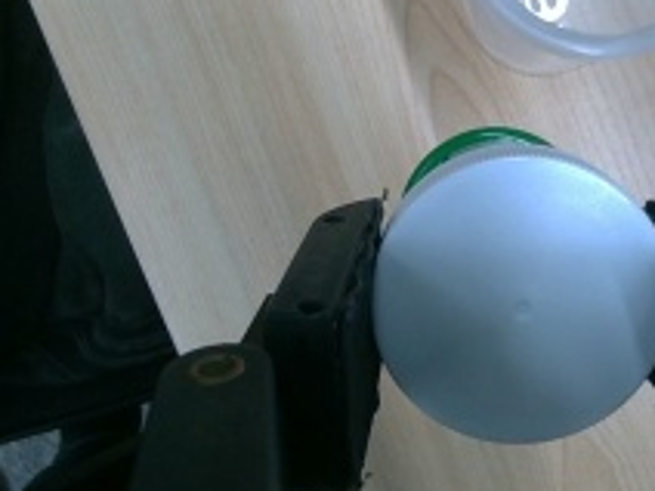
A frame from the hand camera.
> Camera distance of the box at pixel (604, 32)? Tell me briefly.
I'd say 234mm.
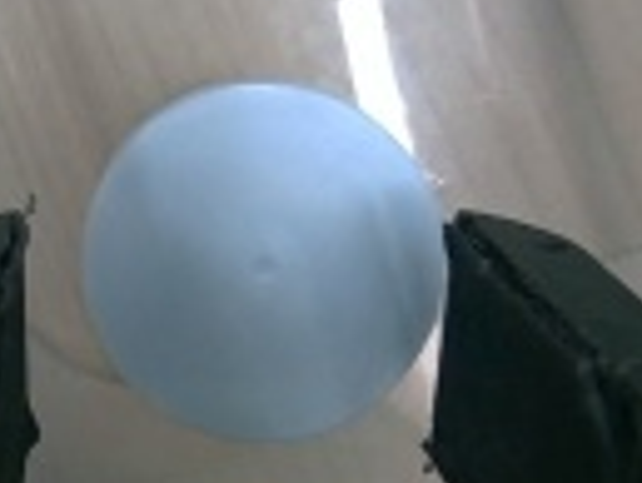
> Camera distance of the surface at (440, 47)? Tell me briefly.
I'd say 176mm.
